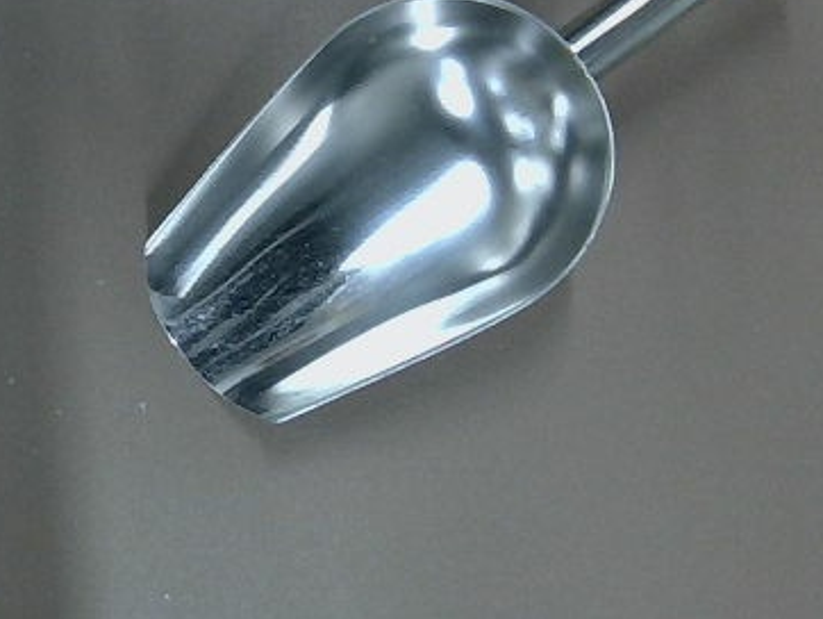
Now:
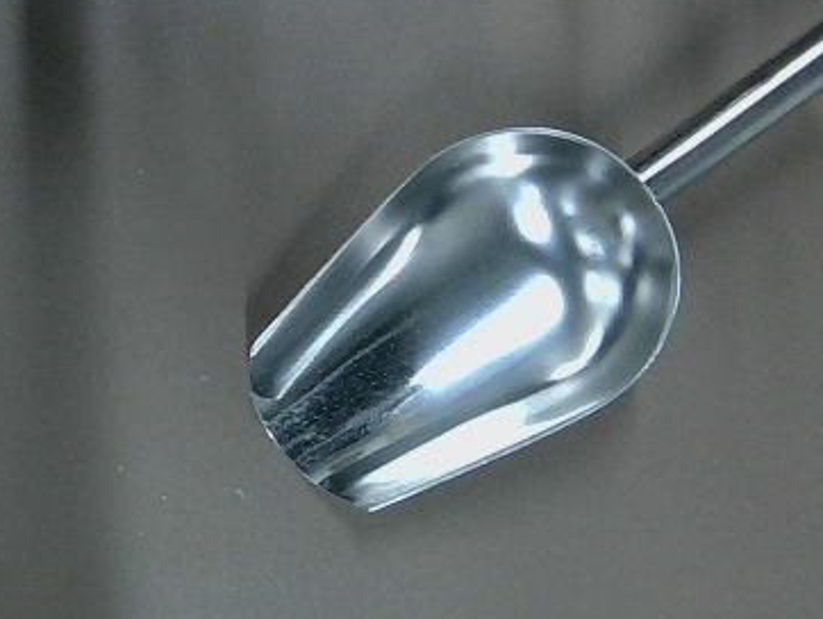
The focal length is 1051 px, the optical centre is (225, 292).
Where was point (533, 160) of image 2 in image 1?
[456, 32]
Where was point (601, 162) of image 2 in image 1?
[531, 33]
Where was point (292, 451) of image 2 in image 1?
[196, 359]
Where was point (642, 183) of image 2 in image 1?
[574, 55]
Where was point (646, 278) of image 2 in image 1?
[580, 163]
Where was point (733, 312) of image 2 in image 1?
[680, 203]
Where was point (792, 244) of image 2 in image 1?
[746, 127]
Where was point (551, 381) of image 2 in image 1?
[476, 277]
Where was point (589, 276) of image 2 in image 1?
[518, 161]
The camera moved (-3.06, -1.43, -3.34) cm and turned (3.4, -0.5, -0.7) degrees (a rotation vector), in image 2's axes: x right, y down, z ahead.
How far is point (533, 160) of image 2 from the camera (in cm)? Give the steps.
Match in image 1: (456, 32)
Lens distortion: small
Corrected for the turn = (456, 32) rotated by (-3.4, 0.5, 0.7) degrees = (465, 100)
Disparity in x = 465 - 533 = -68 px
Pixels from centre = 465 - 225 = 240 px
Depth = (focal length · move right - pixels from centre · move ahead) / disparity = (1051 · (-3.06) - 240 · (-3.34)) / (-68) = (-3216.06 - (-801.6)) / (-68) = -2414.46 / (-68) = 35.5 cm
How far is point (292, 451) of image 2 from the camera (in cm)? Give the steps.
Match in image 1: (196, 359)
Lens distortion: small
Corrected for the turn = (196, 359) rotated by (-3.4, 0.5, 0.7) degrees = (204, 422)
Disparity in x = 204 - 292 = -88 px
Pixels from centre = 204 - 225 = -21 px
Depth = (focal length · move right - pixels from centre · move ahead) / disparity = (1051 · (-3.06) - (-21) · (-3.34)) / (-88) = (-3216.06 - 70.14) / (-88) = -3286.2 / (-88) = 37.3 cm
